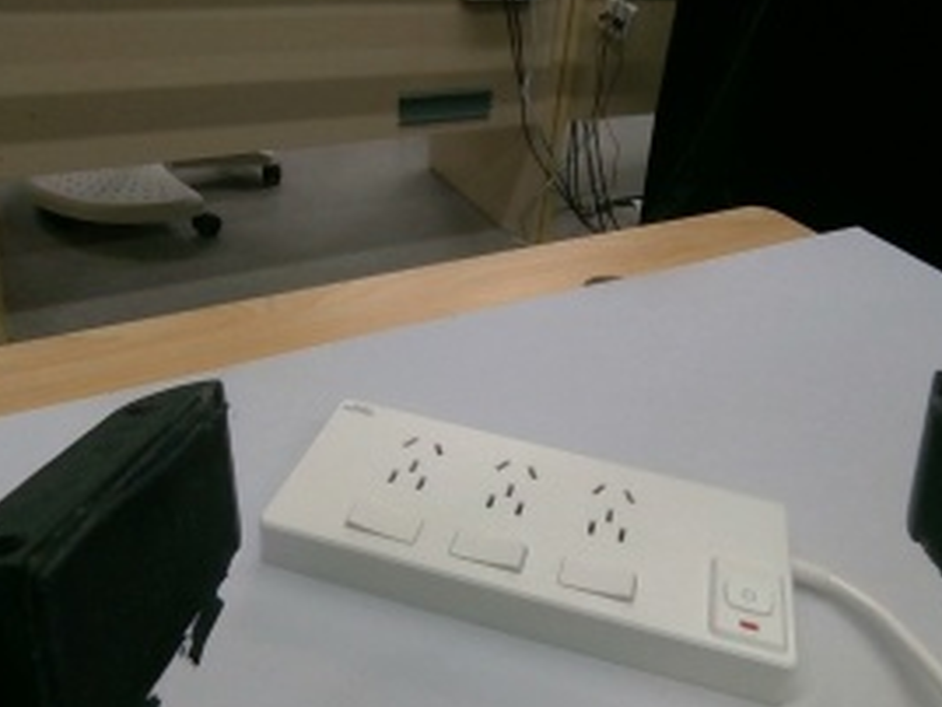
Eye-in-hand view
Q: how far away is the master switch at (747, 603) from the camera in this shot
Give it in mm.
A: roughly 293 millimetres
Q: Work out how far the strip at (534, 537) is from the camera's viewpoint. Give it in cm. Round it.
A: roughly 31 centimetres
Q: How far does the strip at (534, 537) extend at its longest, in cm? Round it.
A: roughly 21 centimetres
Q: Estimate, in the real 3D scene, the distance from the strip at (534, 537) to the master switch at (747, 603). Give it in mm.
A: roughly 86 millimetres
